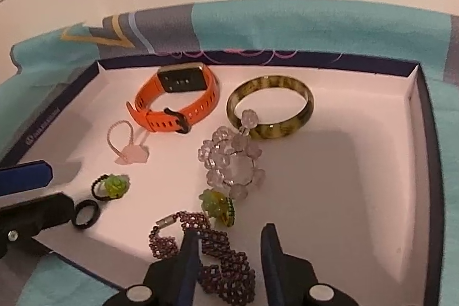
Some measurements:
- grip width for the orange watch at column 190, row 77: 7 cm
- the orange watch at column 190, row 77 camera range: 24 cm
